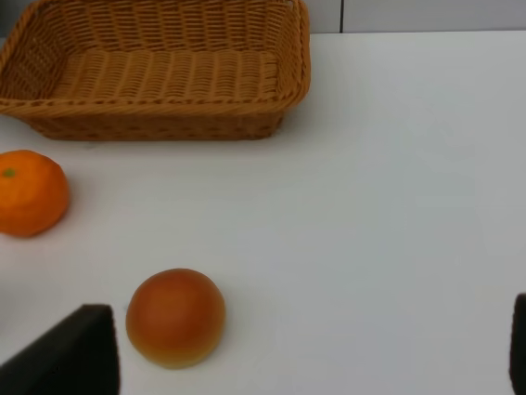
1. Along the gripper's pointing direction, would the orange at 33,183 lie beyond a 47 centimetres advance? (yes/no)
No
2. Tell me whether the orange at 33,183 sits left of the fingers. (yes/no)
Yes
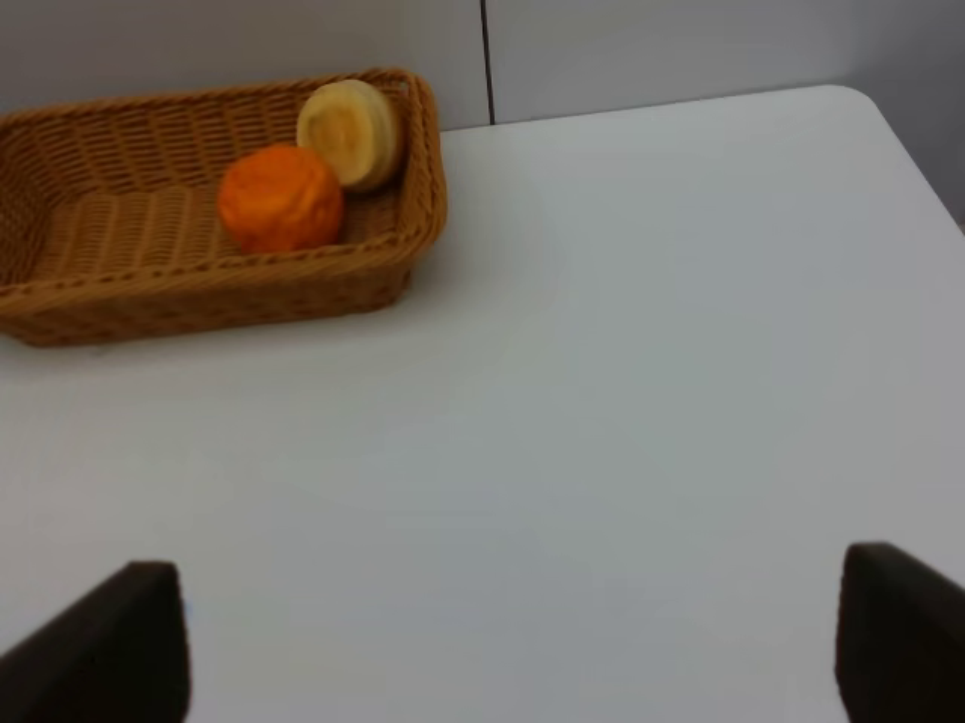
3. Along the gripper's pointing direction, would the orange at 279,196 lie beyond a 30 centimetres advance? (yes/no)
Yes
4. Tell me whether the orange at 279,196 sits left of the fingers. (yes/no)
Yes
